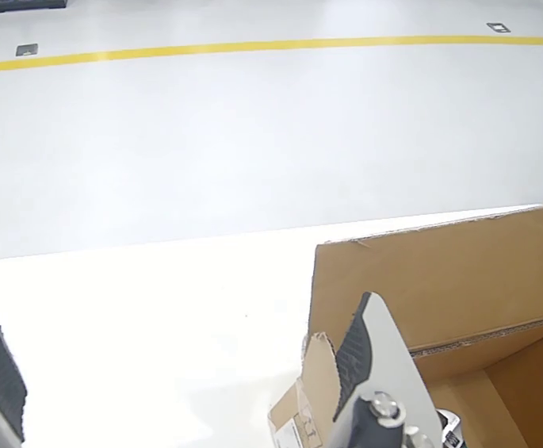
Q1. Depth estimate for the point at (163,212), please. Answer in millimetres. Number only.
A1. 1396

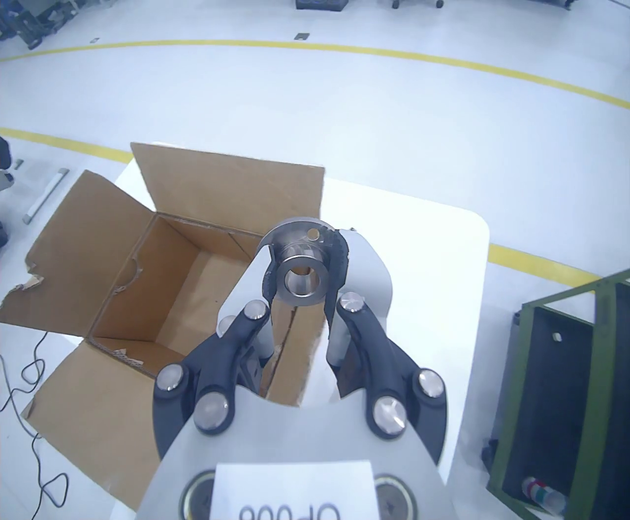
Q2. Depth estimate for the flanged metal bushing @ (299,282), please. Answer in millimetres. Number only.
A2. 120

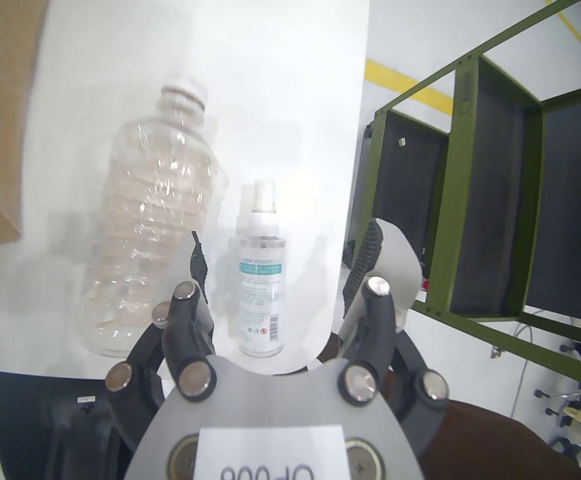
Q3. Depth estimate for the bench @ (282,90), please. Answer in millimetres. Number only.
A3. 203

